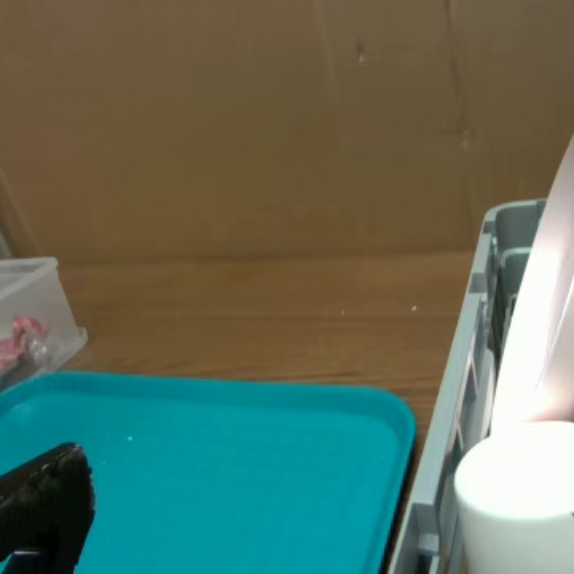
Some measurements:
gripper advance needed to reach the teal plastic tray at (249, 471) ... 20.1 cm
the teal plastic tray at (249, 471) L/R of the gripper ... left
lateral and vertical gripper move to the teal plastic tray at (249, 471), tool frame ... left by 6.1 cm, down by 19.6 cm
